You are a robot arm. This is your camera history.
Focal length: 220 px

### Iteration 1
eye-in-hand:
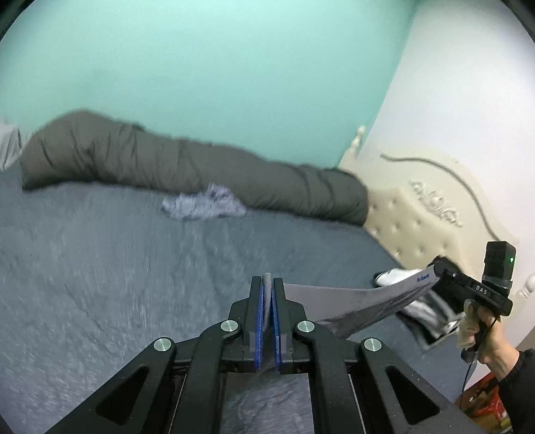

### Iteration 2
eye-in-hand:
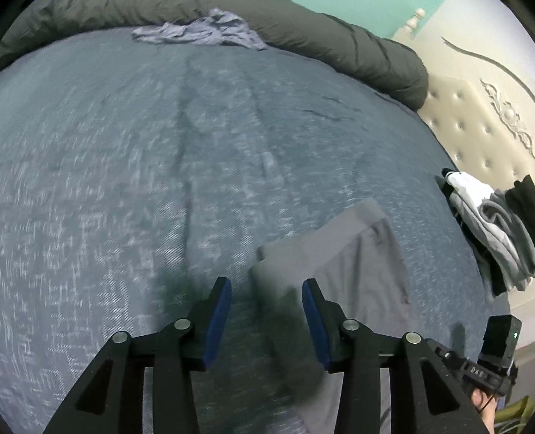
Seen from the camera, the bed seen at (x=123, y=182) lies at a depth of 153 millimetres.
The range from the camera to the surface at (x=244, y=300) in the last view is 150 millimetres.
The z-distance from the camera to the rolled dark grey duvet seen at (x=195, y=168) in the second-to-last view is 820 millimetres.
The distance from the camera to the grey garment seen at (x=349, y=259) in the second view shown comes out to 199 millimetres.
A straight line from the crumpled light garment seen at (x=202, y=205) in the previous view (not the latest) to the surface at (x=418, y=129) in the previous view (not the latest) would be 1305 millimetres long.
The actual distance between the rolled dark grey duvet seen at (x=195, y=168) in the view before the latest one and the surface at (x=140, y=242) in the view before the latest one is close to 398 millimetres.
